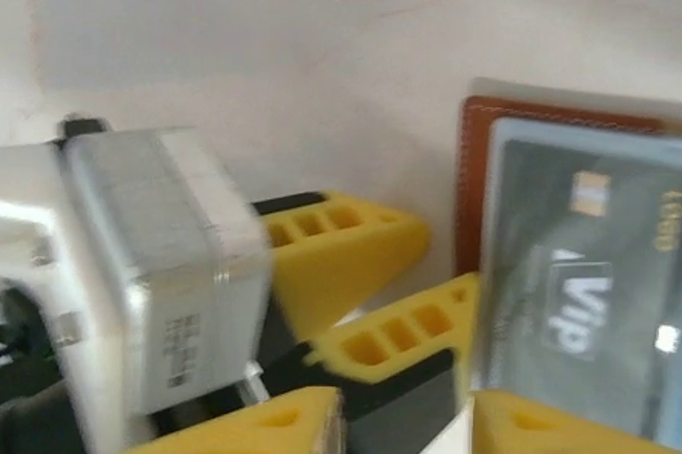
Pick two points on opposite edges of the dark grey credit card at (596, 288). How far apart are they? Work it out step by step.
Physical size ~ 5.3 cm
Edge pixels: (491, 271), (677, 302)
Apparent size = sqrt((677 - 491)**2 + (302 - 271)**2) = 189 px
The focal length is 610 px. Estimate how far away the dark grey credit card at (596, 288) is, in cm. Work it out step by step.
Distance = focal length * physical size / apparent size = 610 * 5.3 / 189 = 17.1 cm
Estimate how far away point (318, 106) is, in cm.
22.9
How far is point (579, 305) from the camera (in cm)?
16.7
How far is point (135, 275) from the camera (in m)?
0.096
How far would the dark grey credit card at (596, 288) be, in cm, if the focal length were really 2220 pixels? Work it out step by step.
Distance = focal length * physical size / apparent size = 2220 * 5.3 / 189 = 62.3 cm
